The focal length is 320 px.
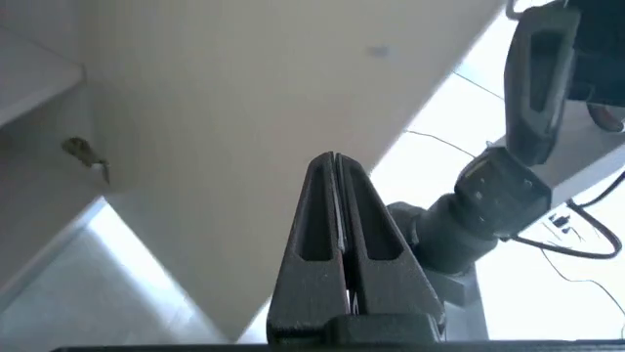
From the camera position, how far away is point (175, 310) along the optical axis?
665 mm

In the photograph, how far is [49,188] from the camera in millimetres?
581

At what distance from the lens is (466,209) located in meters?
0.309

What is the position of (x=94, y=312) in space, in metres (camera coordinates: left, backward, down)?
(0.406, -0.592, 0.248)

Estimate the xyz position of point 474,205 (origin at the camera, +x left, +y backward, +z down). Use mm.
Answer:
(-156, -305, 25)

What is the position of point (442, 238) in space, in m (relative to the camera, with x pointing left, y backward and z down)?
(-0.133, -0.323, 0.059)

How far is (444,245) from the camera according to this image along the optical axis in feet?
1.056

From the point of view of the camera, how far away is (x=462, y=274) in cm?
33.5

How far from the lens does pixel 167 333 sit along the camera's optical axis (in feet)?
2.090

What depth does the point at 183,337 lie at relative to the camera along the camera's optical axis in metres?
0.652

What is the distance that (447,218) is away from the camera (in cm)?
32.1

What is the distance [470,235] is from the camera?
308 mm
